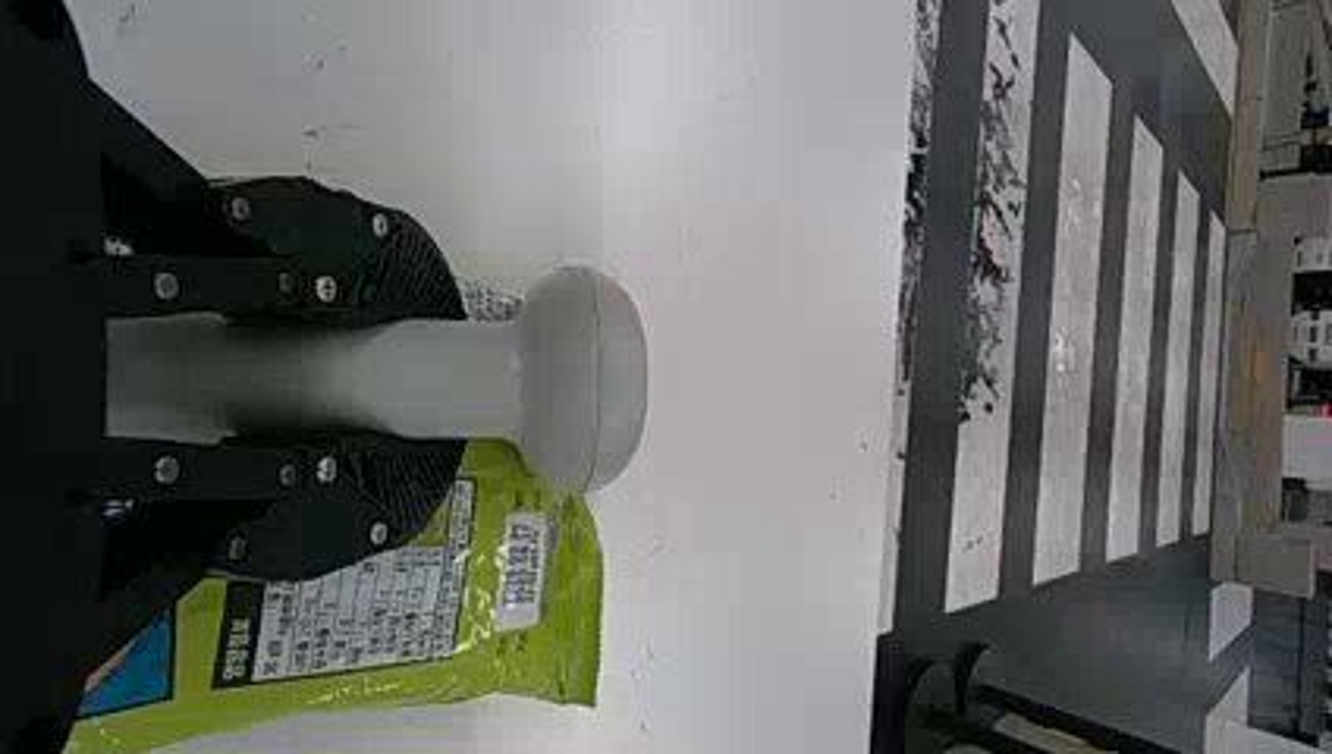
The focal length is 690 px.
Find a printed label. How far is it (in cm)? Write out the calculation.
Pixel: (523, 570)
Edge pixels: (517, 625), (529, 512)
Apparent size = √((529 − 517)² + (625 − 512)²) = 114 px
Physical size ≈ 3.9 cm
Depth = focal length × physical size / apparent size = 690 × 3.9 / 114 = 23.6 cm
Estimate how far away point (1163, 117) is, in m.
3.76
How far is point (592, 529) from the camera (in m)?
0.28
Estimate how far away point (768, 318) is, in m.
0.40
